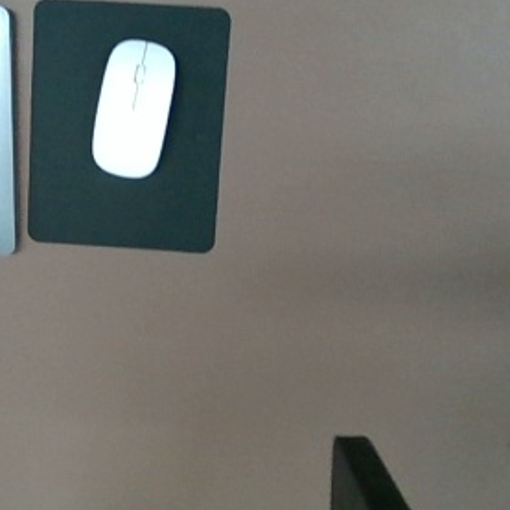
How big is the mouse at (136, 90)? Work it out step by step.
Real span ≈ 11.2 cm
Opposite edges: (120, 175), (147, 41)
Span in pixels = √((147 - 120)² + (175 - 41)²) = 137 px
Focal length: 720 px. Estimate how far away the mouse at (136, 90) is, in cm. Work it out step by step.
Depth = focal length × real span / span in pixels = 720 × 11.2 / 137 = 58.9 cm
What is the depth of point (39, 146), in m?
0.61
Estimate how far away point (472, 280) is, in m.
0.62
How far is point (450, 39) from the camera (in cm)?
58.7
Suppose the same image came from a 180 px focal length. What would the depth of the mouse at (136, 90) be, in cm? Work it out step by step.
Depth = focal length × real span / span in pixels = 180 × 11.2 / 137 = 14.7 cm
